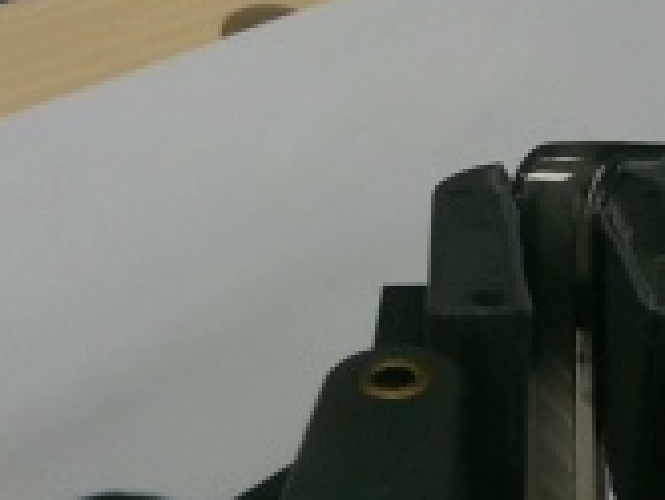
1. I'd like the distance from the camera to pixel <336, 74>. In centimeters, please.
39.0 cm.
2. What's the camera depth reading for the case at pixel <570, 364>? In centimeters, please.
9.6 cm.
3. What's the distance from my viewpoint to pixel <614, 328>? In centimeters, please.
8.6 cm.
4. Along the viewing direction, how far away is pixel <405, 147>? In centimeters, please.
36.4 cm.
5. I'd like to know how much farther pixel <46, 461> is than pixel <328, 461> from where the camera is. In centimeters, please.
21.2 cm.
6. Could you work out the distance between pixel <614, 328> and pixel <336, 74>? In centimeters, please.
31.7 cm.
